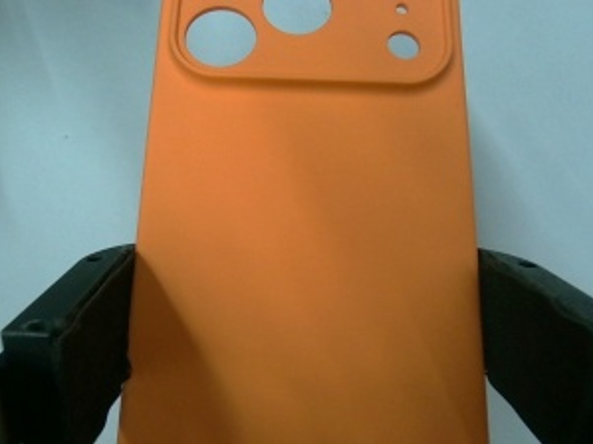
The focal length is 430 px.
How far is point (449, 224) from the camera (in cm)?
8.3
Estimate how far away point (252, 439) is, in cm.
7.5
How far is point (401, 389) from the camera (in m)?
0.076
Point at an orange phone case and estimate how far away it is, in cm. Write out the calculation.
Position in the image: (308, 373)
Edge pixels: (139, 237), (473, 237)
Size in pixels = 473 - 139 = 334 px
Real size ≈ 6.4 cm
Depth = focal length × real size / size in pixels = 430 × 6.4 / 334 = 8.2 cm
